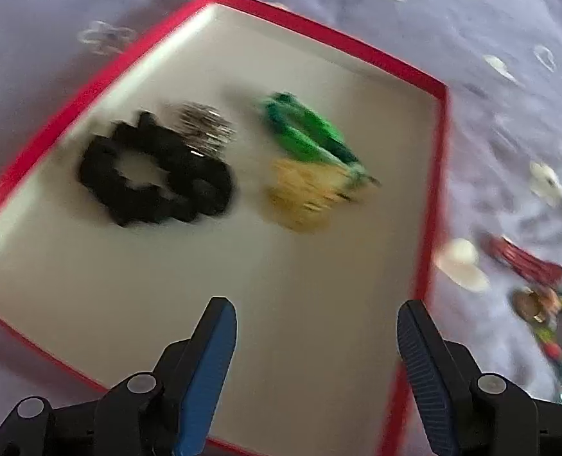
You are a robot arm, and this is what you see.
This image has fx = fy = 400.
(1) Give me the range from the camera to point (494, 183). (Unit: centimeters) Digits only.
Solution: 27.2
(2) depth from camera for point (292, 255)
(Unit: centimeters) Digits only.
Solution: 20.5
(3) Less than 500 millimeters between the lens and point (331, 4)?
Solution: yes
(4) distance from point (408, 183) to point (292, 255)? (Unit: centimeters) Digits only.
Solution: 9.9
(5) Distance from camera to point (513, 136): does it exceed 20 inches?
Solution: no
